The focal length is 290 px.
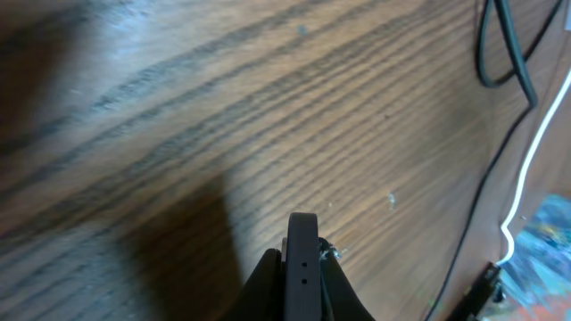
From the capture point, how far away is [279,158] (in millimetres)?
122

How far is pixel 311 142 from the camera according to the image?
0.130 meters

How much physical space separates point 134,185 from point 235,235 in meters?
0.048

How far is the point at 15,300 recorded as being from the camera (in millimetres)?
79

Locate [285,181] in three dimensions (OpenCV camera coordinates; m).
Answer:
(-0.001, 0.009, 0.128)

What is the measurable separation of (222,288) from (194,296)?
1.3 cm

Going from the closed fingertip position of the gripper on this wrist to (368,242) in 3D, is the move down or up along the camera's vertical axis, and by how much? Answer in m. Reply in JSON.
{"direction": "down", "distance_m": 0.023}

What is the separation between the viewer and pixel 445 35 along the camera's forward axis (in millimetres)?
172

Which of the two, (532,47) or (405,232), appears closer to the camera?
(405,232)

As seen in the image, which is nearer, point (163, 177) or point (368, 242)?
point (163, 177)

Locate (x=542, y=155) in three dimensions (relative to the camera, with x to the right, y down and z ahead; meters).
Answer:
(0.461, -0.010, 0.514)

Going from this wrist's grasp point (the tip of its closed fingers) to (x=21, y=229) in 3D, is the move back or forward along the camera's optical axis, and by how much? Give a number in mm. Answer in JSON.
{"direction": "back", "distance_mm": 21}

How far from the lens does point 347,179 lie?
0.518 feet

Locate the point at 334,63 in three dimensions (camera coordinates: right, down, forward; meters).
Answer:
(0.020, -0.042, 0.123)

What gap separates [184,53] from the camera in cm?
8.5

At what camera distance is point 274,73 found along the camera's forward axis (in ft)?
0.349

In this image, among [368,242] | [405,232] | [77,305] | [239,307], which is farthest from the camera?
[405,232]

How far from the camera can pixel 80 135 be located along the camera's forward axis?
75mm

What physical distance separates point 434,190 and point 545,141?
39.6 centimetres

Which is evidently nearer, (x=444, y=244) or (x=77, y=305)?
(x=77, y=305)

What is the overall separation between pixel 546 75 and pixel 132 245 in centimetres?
46.1

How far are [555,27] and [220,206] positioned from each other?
0.397m

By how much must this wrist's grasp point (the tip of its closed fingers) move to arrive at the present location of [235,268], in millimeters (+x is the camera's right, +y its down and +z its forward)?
(-22, 14, 32)

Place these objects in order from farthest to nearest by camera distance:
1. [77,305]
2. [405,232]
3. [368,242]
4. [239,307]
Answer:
1. [405,232]
2. [368,242]
3. [77,305]
4. [239,307]

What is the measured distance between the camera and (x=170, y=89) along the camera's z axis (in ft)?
0.282

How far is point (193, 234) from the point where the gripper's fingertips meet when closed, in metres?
0.036
